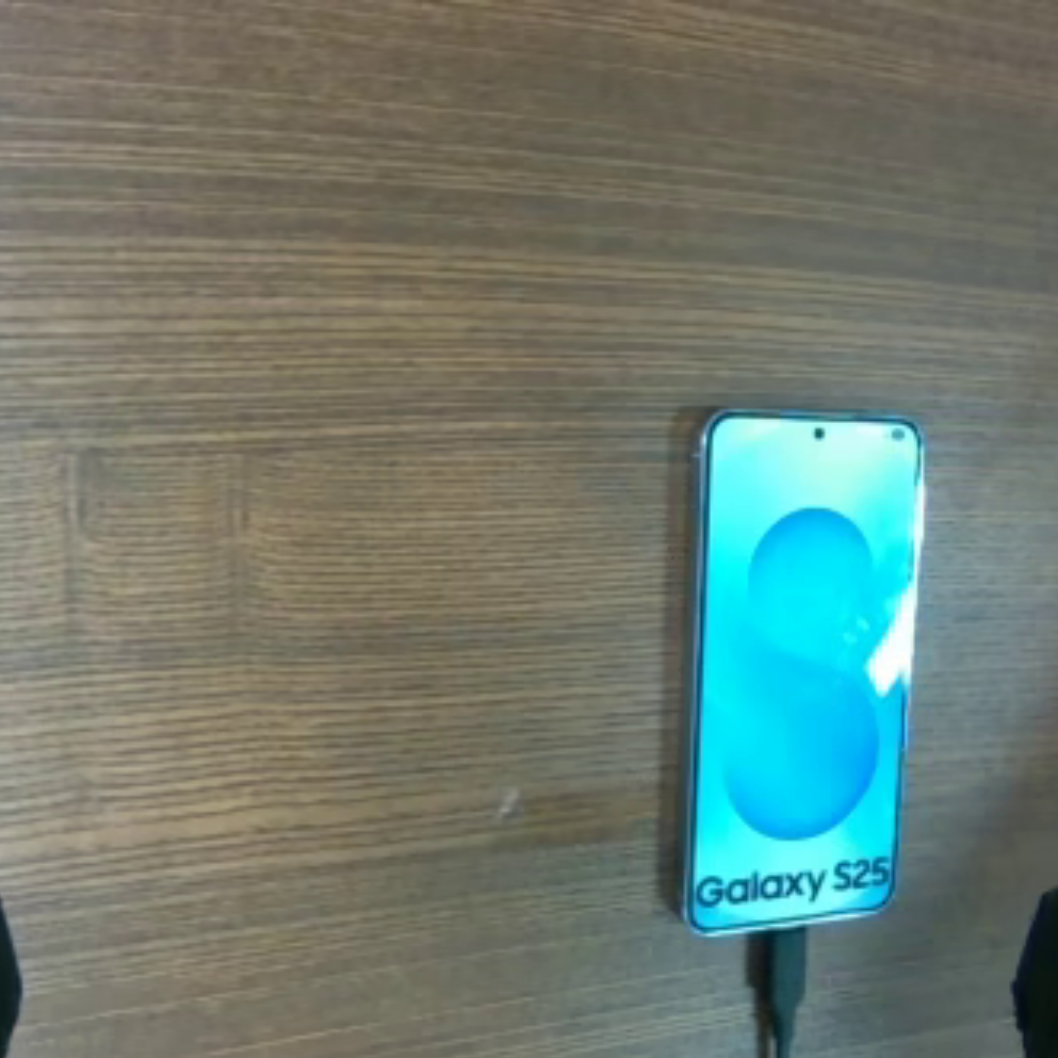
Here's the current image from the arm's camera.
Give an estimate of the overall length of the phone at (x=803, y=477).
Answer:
approximately 14.6 centimeters
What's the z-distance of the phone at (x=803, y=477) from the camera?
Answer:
approximately 28.7 centimeters
